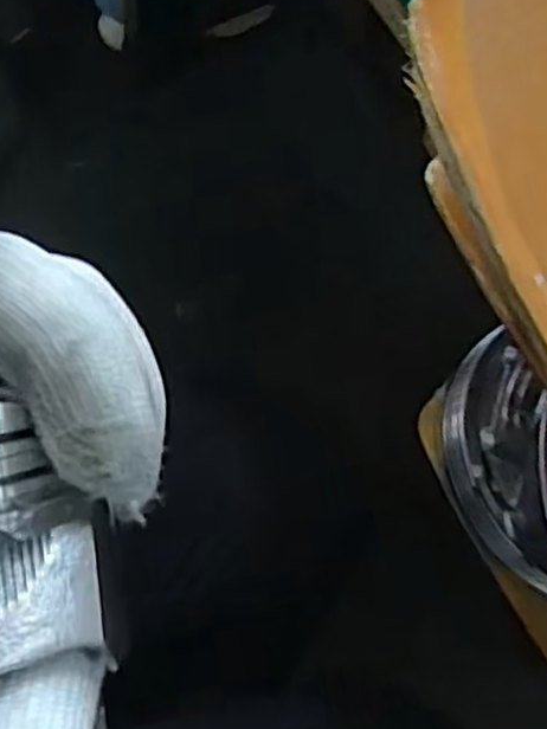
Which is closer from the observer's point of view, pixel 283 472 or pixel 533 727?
pixel 533 727

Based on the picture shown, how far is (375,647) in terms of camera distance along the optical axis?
858mm

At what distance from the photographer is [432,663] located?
839 mm

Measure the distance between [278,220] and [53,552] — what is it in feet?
2.833

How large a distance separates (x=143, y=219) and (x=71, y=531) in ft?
2.957

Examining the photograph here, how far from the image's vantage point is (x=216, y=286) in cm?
96.1

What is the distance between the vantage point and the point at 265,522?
2.998 ft

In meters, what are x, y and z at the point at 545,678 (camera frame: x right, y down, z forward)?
(0.234, 0.271, 0.801)

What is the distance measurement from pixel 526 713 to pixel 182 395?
1.448 ft

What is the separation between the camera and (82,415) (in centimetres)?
11.7

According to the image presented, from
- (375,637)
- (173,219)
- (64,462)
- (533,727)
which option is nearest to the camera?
(64,462)

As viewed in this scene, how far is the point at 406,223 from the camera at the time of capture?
2.973 ft

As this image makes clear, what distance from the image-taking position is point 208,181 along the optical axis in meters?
1.002

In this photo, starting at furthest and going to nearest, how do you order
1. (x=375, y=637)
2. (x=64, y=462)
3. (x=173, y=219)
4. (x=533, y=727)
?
(x=173, y=219) → (x=375, y=637) → (x=533, y=727) → (x=64, y=462)

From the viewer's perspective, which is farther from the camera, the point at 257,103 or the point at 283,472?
the point at 257,103

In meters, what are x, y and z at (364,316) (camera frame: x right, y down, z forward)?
(0.099, -0.058, 0.905)

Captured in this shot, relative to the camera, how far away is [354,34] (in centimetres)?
97.4

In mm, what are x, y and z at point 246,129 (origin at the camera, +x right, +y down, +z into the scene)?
(-35, -316, 1012)

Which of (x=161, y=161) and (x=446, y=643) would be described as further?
(x=161, y=161)

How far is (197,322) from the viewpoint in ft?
3.128

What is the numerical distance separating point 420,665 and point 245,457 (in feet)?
0.856

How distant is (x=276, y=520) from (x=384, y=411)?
0.556 ft

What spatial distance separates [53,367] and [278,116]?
952mm
